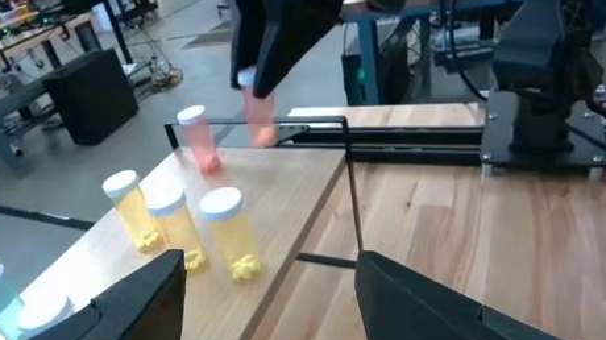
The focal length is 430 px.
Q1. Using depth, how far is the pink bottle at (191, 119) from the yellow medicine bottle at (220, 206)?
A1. Somewhere around 16 cm.

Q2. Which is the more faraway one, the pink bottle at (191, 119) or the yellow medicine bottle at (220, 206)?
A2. It would be the pink bottle.

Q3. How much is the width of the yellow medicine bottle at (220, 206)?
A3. About 2 cm across.

